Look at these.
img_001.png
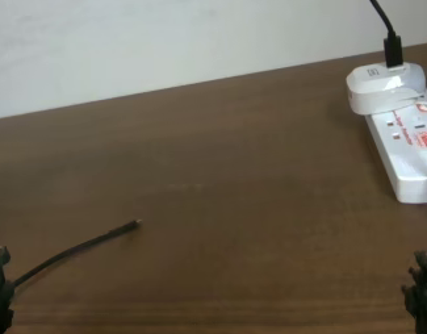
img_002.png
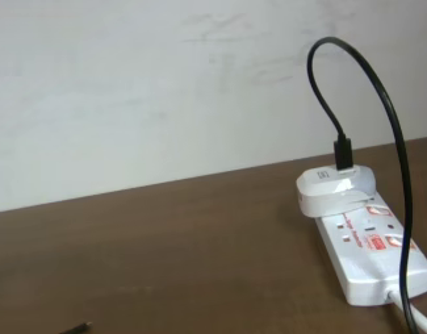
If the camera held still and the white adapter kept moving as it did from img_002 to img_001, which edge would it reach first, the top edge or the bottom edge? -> the top edge
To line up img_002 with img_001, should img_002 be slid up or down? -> up
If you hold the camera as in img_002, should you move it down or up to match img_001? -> down
